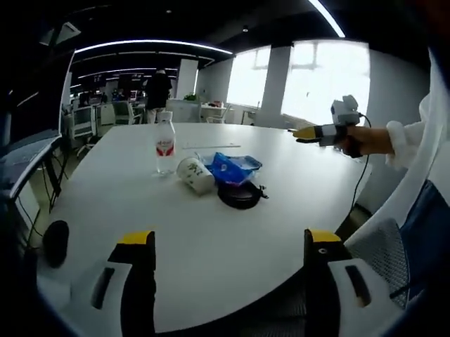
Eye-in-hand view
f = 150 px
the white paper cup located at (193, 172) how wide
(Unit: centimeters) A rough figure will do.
I'd put it at 6 centimeters.
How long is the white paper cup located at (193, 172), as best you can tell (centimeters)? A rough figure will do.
I'd say 10 centimeters.
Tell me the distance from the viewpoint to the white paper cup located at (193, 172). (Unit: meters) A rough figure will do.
It's 0.33 meters away.
